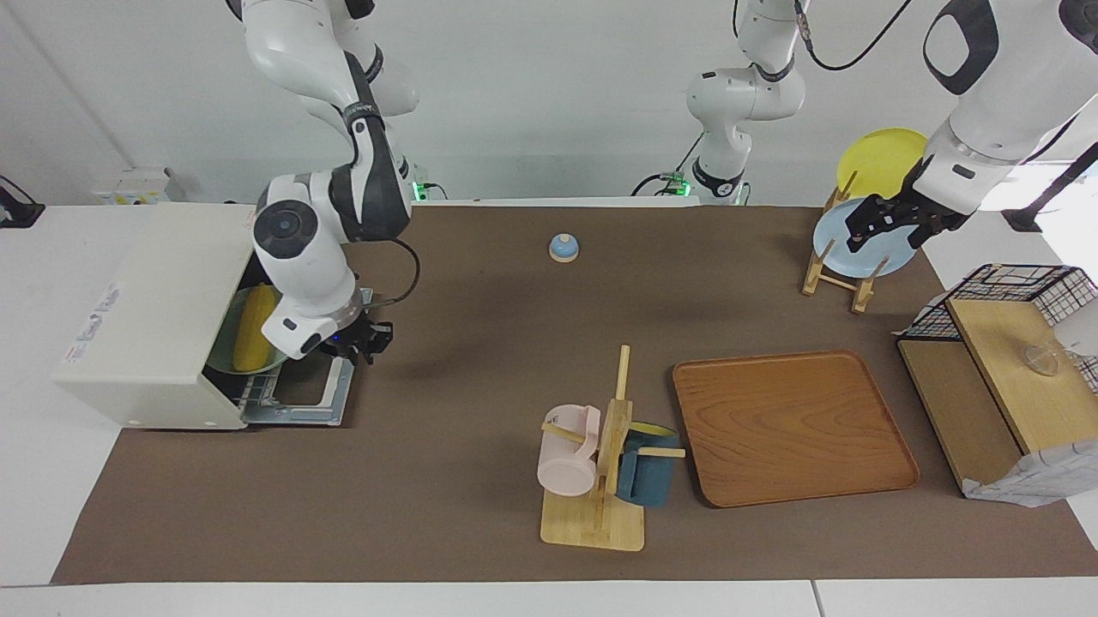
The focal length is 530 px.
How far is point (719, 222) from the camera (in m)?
1.215
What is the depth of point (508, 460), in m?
0.891
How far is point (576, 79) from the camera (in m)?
1.660
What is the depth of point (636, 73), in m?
1.640
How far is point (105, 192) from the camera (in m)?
1.847
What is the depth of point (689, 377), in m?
0.974
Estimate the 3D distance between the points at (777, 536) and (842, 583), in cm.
10.5
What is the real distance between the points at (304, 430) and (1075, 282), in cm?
130.5
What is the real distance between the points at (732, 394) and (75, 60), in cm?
200.6
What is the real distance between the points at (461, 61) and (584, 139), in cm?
48.7
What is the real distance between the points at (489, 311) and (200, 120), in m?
1.343
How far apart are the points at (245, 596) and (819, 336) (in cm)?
107.7
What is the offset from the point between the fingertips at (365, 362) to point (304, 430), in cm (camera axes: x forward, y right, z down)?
2.1, -11.4, 11.9
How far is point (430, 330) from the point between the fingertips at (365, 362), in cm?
17.6
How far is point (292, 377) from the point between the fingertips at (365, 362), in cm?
18.1
